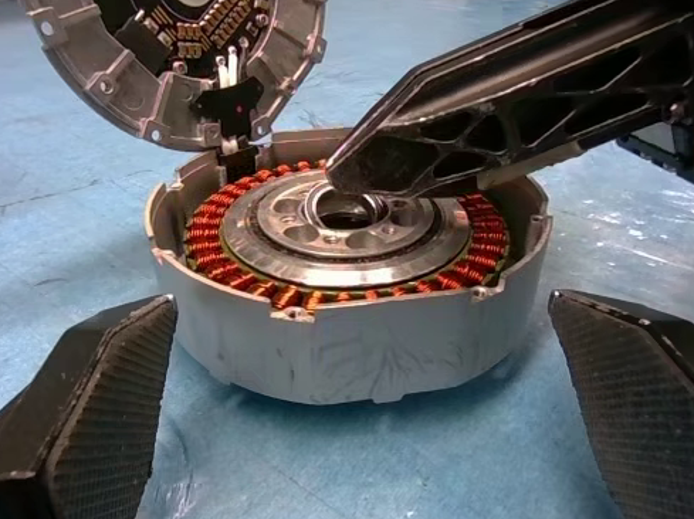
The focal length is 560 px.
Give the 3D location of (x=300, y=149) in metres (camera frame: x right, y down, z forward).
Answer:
(-0.015, -0.034, 0.174)

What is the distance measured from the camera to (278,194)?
149mm

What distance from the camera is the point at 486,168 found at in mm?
120

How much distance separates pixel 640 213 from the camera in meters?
0.215

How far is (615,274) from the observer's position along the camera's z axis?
18.2cm

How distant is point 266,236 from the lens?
0.132 m

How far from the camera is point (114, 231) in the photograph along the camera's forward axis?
19.0cm

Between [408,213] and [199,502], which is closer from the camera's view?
[199,502]

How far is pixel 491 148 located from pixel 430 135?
0.042 feet

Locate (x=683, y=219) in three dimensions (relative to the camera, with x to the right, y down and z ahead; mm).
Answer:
(126, -15, 213)

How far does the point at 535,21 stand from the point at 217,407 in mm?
105

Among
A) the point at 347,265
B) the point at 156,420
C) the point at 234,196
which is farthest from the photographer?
the point at 234,196

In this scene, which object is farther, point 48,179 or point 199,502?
point 48,179

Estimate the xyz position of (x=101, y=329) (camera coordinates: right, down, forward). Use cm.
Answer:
(-3.6, 1.0, 8.0)

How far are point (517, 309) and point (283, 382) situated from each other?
51 millimetres

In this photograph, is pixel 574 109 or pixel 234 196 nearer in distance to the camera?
pixel 574 109

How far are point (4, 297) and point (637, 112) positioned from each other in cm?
16.7

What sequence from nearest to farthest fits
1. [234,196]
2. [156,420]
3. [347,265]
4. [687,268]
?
[156,420]
[347,265]
[234,196]
[687,268]

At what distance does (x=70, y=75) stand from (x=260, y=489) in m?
0.104

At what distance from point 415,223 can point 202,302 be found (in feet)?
0.180

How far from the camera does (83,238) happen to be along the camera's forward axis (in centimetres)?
18.5

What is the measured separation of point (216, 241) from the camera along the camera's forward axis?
0.134 meters

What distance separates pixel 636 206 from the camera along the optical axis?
21.9cm
